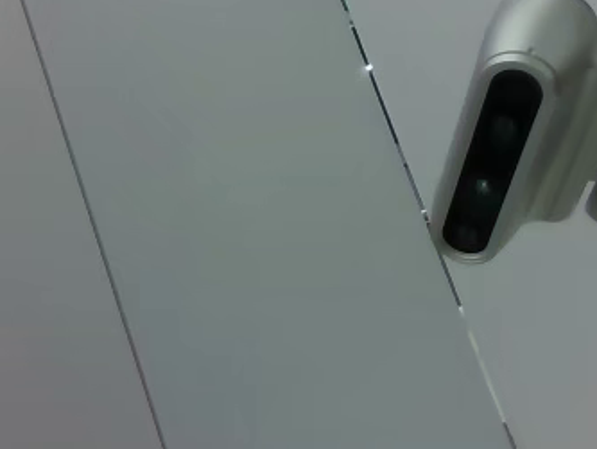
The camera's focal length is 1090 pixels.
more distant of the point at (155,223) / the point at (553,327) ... the point at (553,327)
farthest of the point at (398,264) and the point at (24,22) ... the point at (398,264)
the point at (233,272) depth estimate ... 67 cm
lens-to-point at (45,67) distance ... 61 cm
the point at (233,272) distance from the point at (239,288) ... 1 cm
